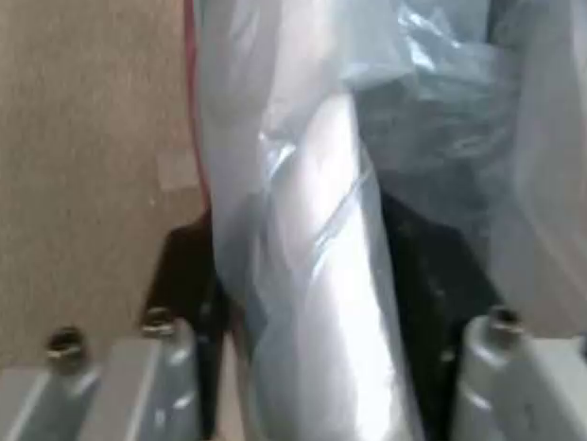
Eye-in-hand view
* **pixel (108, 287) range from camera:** 29 centimeters
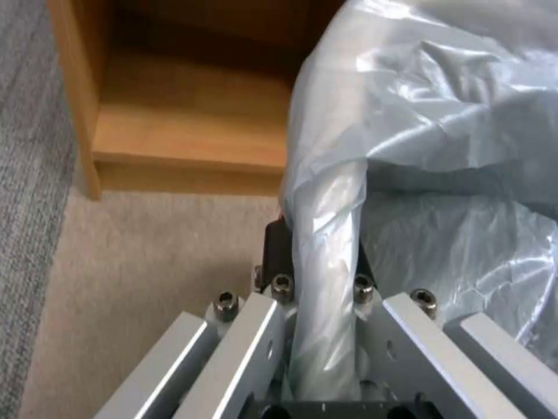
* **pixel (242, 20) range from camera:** 59 centimeters
